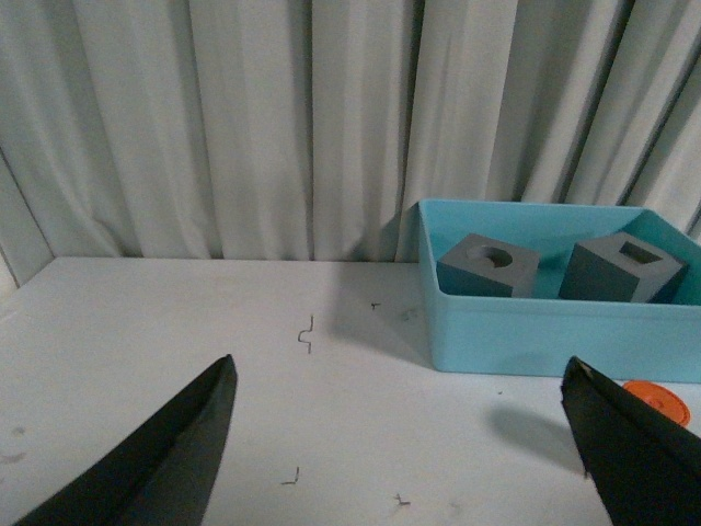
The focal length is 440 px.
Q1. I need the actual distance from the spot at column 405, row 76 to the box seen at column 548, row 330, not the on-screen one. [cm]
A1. 32.6cm

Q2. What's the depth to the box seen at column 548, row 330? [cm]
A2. 42.1cm

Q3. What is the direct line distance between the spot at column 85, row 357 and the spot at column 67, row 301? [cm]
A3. 12.7cm

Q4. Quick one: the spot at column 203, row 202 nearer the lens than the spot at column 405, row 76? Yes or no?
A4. no

